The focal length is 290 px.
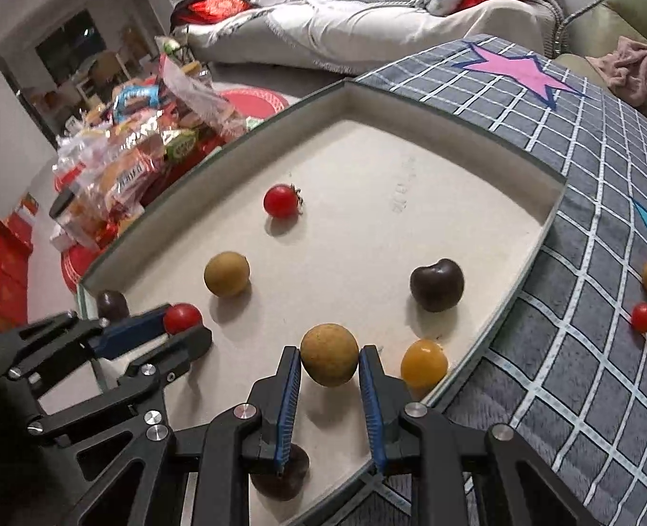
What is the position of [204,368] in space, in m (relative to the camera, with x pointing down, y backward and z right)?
(0.058, -0.146, -0.067)

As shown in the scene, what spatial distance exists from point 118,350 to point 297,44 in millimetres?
1523

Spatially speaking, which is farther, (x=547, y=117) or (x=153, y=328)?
(x=547, y=117)

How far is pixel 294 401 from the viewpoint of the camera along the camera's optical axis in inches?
3.66

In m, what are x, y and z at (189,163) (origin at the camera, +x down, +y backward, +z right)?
(-0.199, -0.513, -0.263)

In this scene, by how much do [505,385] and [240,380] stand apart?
0.446 ft

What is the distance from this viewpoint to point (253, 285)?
168 mm

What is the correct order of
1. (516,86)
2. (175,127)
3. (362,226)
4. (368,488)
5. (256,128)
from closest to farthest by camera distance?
1. (368,488)
2. (362,226)
3. (256,128)
4. (516,86)
5. (175,127)

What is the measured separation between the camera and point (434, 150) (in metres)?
0.203

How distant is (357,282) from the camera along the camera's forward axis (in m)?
0.158

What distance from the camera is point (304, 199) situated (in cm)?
19.8

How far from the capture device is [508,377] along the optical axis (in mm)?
117

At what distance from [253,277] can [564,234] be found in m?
0.211

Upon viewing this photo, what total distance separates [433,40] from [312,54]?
0.664 meters

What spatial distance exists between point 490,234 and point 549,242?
0.046 meters

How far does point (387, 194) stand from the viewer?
188mm

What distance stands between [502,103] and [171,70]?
580mm

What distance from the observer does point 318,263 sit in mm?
168

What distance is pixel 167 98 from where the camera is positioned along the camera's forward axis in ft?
2.249

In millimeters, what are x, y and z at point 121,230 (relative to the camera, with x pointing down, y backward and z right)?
(-63, -425, -355)

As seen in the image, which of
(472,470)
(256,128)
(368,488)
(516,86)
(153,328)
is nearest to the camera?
(472,470)

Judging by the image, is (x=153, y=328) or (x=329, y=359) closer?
(x=329, y=359)

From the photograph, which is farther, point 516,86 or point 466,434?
point 516,86
